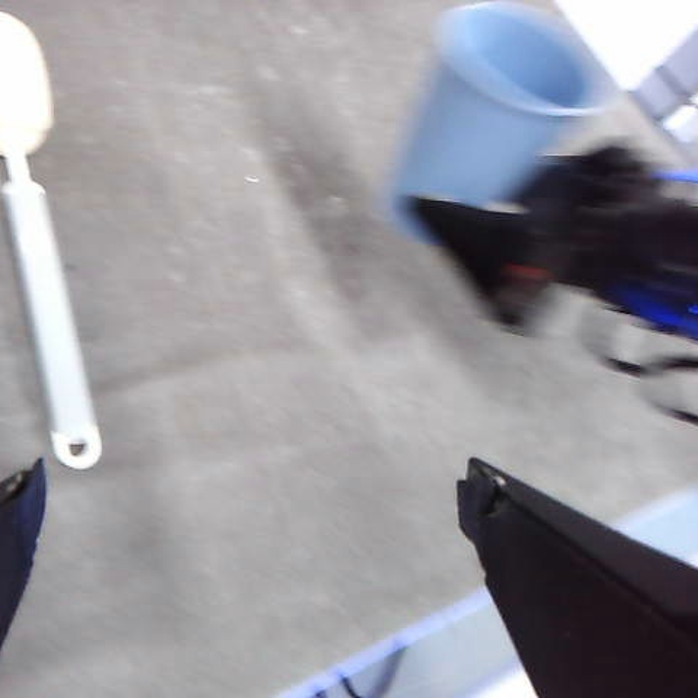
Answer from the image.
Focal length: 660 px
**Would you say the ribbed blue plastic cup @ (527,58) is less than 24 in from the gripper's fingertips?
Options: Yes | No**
Yes

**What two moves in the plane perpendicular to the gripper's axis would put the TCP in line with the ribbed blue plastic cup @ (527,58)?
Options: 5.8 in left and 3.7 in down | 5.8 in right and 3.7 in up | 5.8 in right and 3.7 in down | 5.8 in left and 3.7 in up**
5.8 in right and 3.7 in up

